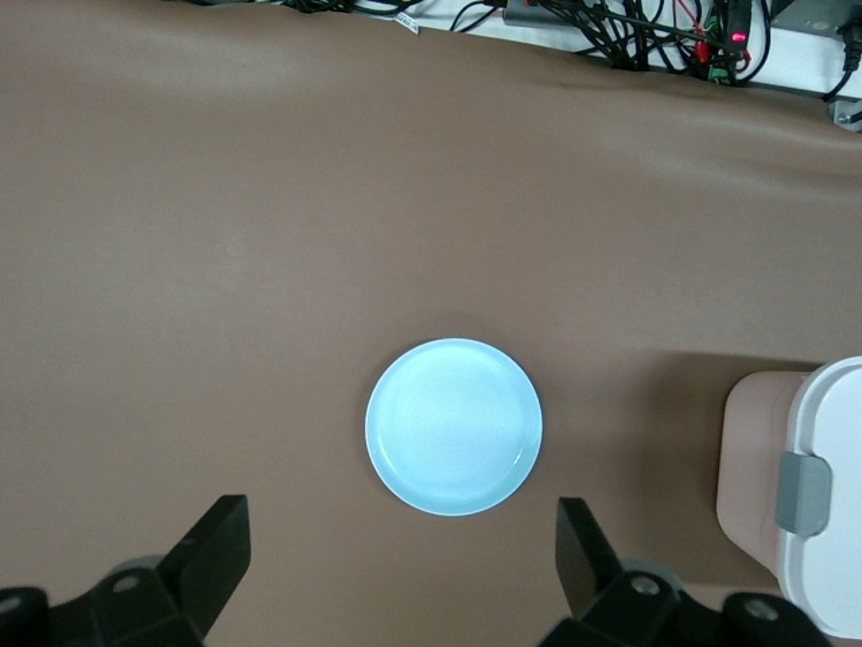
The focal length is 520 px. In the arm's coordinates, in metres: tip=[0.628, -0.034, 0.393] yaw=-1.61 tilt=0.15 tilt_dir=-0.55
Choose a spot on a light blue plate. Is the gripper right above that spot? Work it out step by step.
Light blue plate: at (453, 421)
Going straight down, the gripper lands at: (400, 403)
Offset right in the image ≈ 0.057 m
Offset up in the image ≈ -0.021 m
Image right, in the arm's axes = (cos(yaw), sin(yaw)) = (cos(-1.61), sin(-1.61)) = (-0.039, -0.999)
Image up, in the arm's axes = (-sin(yaw), cos(yaw)) = (0.999, -0.039)
Move = offset right × image right + offset up × image up = 0.057 × (-0.039, -0.999) + (-0.021) × (0.999, -0.039) = (-0.023, -0.056) m
New position = tip + move = (0.628, -0.034) + (-0.023, -0.056) = (0.605, -0.090) m
Length of the move = √((-0.023)² + (-0.056)²) = 0.061 m
Lined up (within 0.02 m)? 0.061 ≥ 0.02, so no
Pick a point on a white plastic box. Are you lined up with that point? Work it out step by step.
White plastic box: at (791, 444)
Going straight down, the gripper lands at: (400, 403)
Offset right in the image ≈ 0.328 m
Offset up in the image ≈ -0.028 m
Image right, in the arm's axes = (cos(yaw), sin(yaw)) = (cos(-1.61), sin(-1.61)) = (-0.039, -0.999)
Image up, in the arm's axes = (-sin(yaw), cos(yaw)) = (0.999, -0.039)
Move = offset right × image right + offset up × image up = 0.328 × (-0.039, -0.999) + (-0.028) × (0.999, -0.039) = (-0.041, -0.327) m
New position = tip + move = (0.628, -0.034) + (-0.041, -0.327) = (0.587, -0.361) m
Length of the move = √((-0.041)² + (-0.327)²) = 0.330 m
Lined up (within 0.02 m)? 0.330 ≥ 0.02, so no
